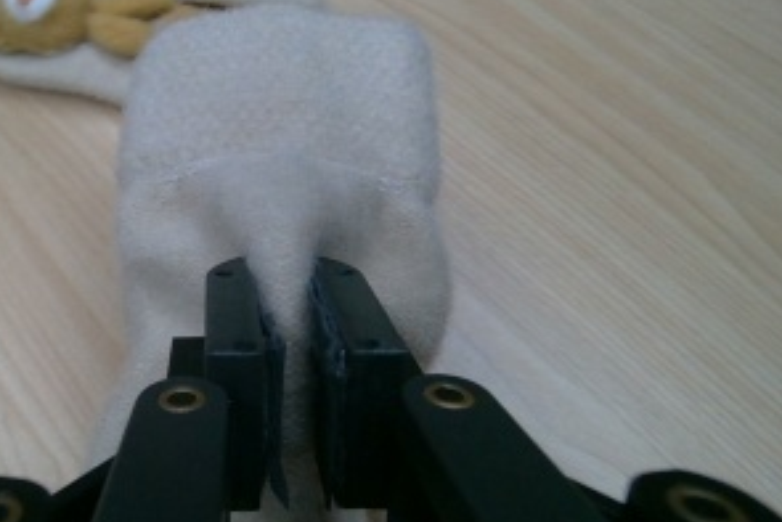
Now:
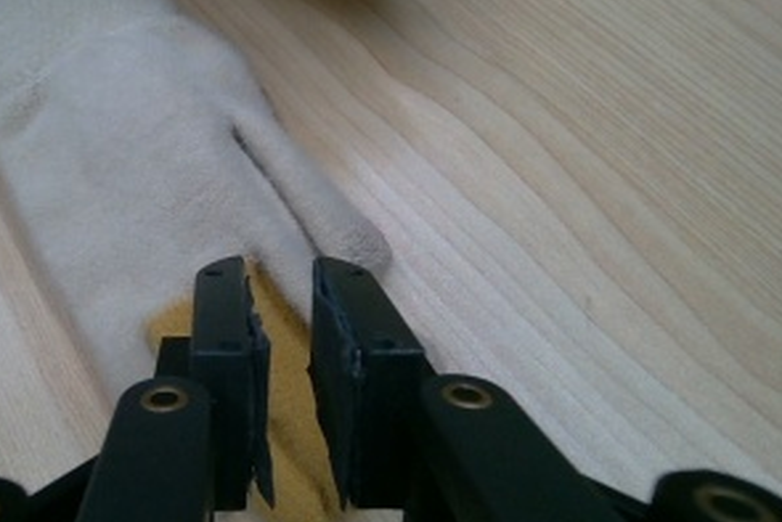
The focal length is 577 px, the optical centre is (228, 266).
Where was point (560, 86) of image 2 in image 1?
hidden
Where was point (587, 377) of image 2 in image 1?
hidden
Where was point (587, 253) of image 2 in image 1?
hidden
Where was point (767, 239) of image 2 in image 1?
[567, 311]
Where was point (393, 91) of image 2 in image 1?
hidden
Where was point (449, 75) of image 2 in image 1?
hidden
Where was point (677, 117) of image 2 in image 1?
[491, 201]
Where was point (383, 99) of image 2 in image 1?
hidden
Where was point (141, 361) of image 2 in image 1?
hidden
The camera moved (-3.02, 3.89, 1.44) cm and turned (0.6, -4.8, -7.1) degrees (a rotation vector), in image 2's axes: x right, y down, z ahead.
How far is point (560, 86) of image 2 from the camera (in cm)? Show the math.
Same point in image 1: hidden, so can't triangulate
Estimated depth ~ 18.8 cm
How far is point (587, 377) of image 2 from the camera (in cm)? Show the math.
Same point in image 1: hidden, so can't triangulate
Estimated depth ~ 15.1 cm
